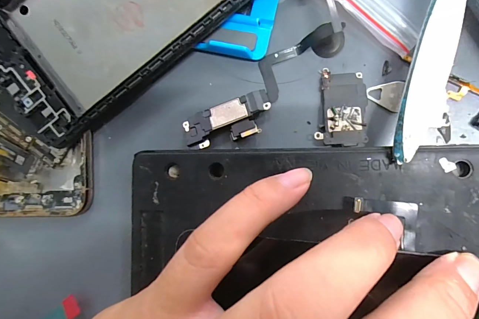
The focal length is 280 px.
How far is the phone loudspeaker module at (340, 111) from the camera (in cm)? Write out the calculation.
Endpoints: (341, 73), (341, 146)
Physical span: about 3.3 cm
Span in the image = 146 - 73 = 73 px
Distance from the camera = focal length * physical span / span in the image = 280 * 3.3 / 73 = 12.7 cm
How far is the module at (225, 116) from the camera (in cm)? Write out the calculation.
Endpoints: (185, 138), (271, 105)
Physical span: about 4.5 cm
Span in the image = sqrt((271 - 185)^2 + (138 - 105)^2) = 92 px
Distance from the camera = focal length * physical span / span in the image = 280 * 4.5 / 92 = 13.7 cm
